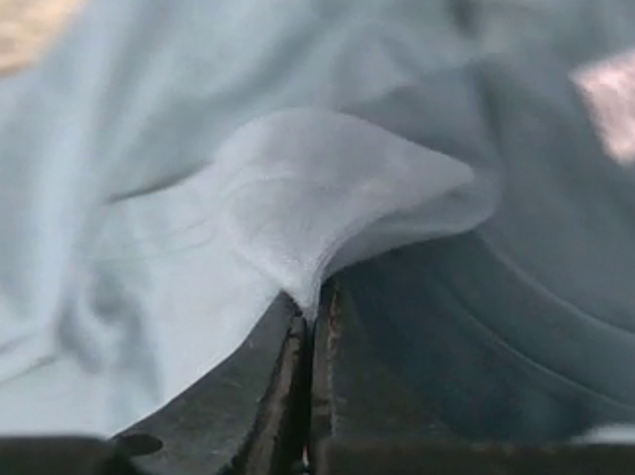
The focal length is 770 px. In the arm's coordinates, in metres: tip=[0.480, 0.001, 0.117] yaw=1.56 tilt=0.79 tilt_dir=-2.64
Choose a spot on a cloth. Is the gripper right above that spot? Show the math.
Cloth: pixel (409, 47)
Spot straight below the gripper: (469, 209)
Error right in the picture ≈ -0.022 m
Error up in the picture ≈ 0.048 m
Picture right, in the arm's axes = (cos(yaw), sin(yaw)) = (cos(1.56), sin(1.56)) = (0.011, 1.000)
Picture up, in the arm's axes = (-sin(yaw), cos(yaw)) = (-1.000, 0.011)
Move = error right × picture right + error up × picture up = -0.022 × (0.011, 1.000) + 0.048 × (-1.000, 0.011) = (-0.048, -0.021) m
Target = tip + move = (0.480, 0.001) + (-0.048, -0.021) = (0.432, -0.020) m
Length of the move = √((-0.048)² + (-0.021)²) = 0.052 m
Lined up (within 0.02 m)? 0.052 ≥ 0.02, so no
